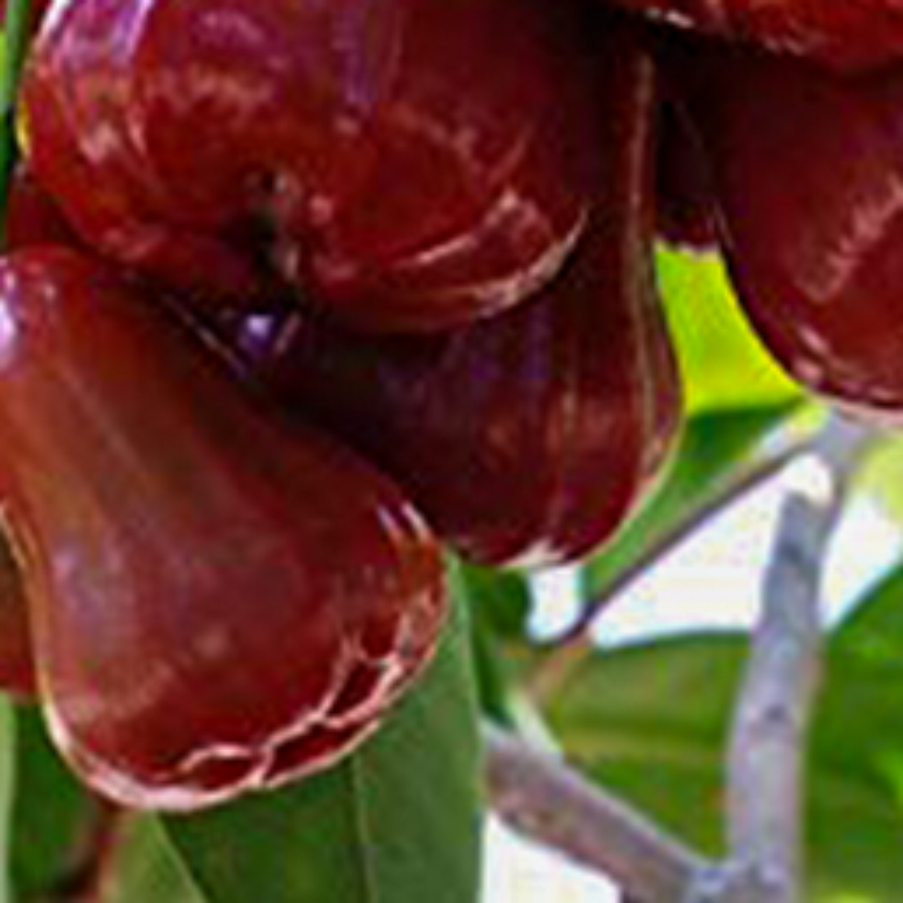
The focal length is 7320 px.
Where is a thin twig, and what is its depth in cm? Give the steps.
Location: (785, 680)
Edge pixels: (747, 901), (831, 421)
Span in pixels = √((831 − 747)² + (901 − 421)²) = 487 px
Real span ≈ 6.1 cm
Depth = focal length × real span / span in pixels = 7320 × 6.1 / 487 = 91.7 cm
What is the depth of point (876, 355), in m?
0.61
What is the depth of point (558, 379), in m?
0.62
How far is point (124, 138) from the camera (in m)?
0.60
